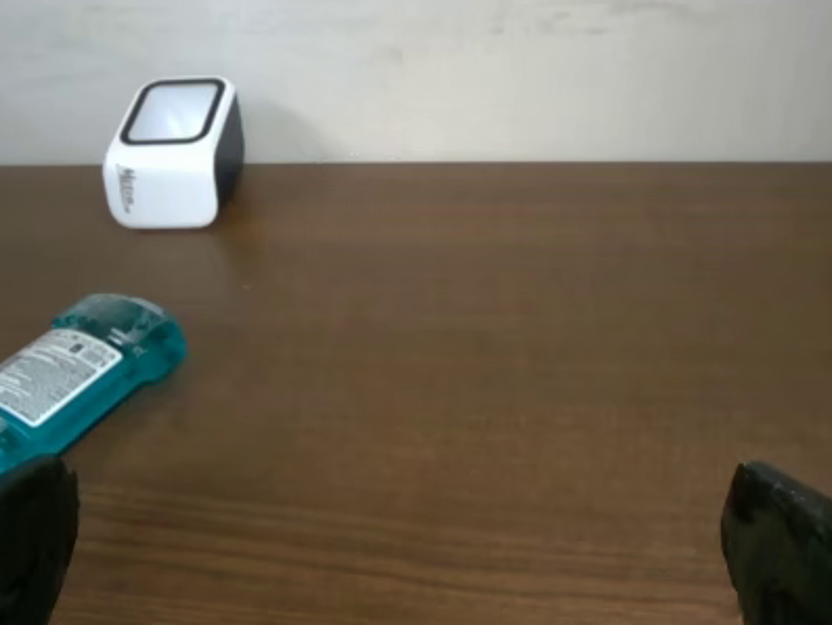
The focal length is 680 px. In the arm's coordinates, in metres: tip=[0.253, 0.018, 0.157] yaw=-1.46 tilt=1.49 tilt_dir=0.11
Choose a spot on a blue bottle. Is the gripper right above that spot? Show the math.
Blue bottle: pixel (17, 416)
Going straight down, the gripper lands: below the image
Error right in the image ≈ -0.185 m
Error up in the image ≈ 0.167 m
Image right, in the arm's axes = (cos(yaw), sin(yaw)) = (cos(-1.46), sin(-1.46)) = (0.111, -0.994)
Image up, in the arm's axes = (-sin(yaw), cos(yaw)) = (0.994, 0.111)
Move = error right × image right + error up × image up = -0.185 × (0.111, -0.994) + 0.167 × (0.994, 0.111) = (0.145, 0.202) m
New position = tip + move = (0.253, 0.018) + (0.145, 0.202) = (0.398, 0.220) m
Length of the move = √(0.145² + 0.202²) = 0.249 m
Lined up (within 0.02 m)? 0.249 ≥ 0.02, so no
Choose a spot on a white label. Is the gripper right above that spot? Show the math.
White label: pixel (47, 374)
Going straight down, the gripper lands: below the image
Error right in the image ≈ -0.183 m
Error up in the image ≈ 0.194 m
Image right, in the arm's axes = (cos(yaw), sin(yaw)) = (cos(-1.46), sin(-1.46)) = (0.111, -0.994)
Image up, in the arm's axes = (-sin(yaw), cos(yaw)) = (0.994, 0.111)
Move = error right × image right + error up × image up = -0.183 × (0.111, -0.994) + 0.194 × (0.994, 0.111) = (0.173, 0.203) m
New position = tip + move = (0.253, 0.018) + (0.173, 0.203) = (0.426, 0.221) m
Length of the move = √(0.173² + 0.203²) = 0.267 m
Lined up (within 0.02 m)? 0.267 ≥ 0.02, so no
